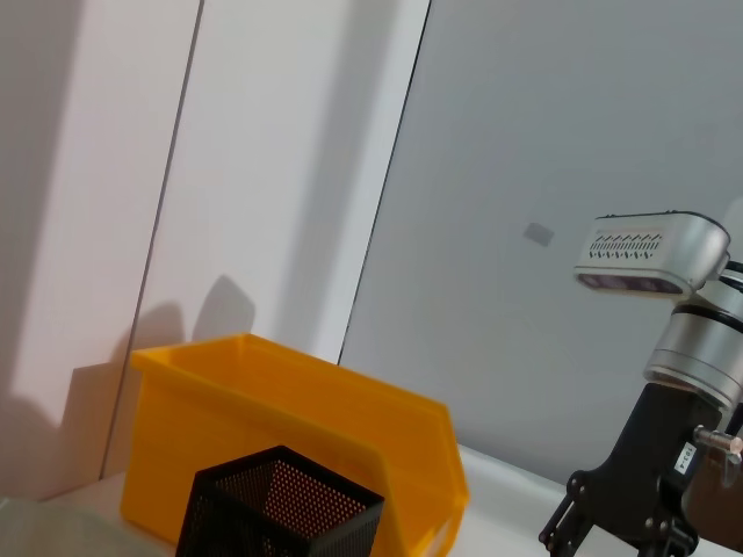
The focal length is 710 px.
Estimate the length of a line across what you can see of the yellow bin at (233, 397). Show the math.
True size ≈ 23.0 cm
Edges: (134, 433), (459, 455)
Apparent size = √((459 - 134)² + (455 - 433)²) = 326 px
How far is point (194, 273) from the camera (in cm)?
55.5
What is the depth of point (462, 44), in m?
0.805
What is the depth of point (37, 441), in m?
0.462
